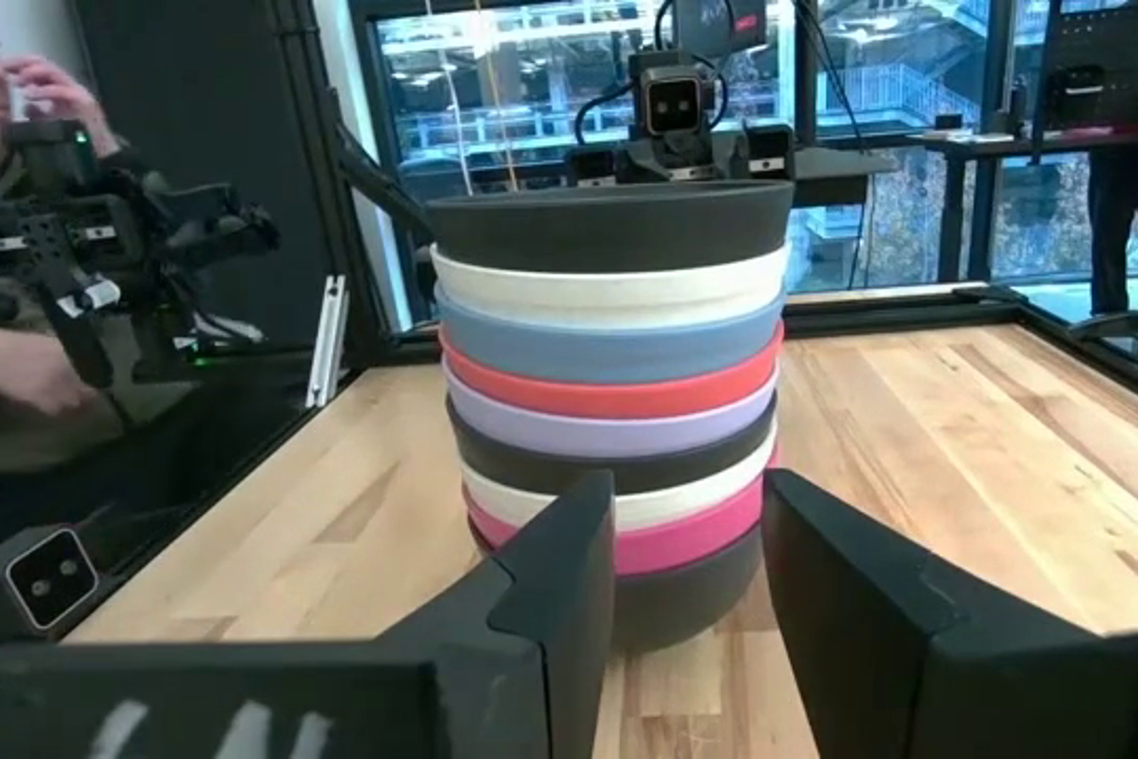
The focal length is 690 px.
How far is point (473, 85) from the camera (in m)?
3.561
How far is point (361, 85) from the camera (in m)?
3.509
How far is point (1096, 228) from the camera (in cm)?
311.2
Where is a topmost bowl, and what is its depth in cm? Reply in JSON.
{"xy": [673, 224], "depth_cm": 22.4}
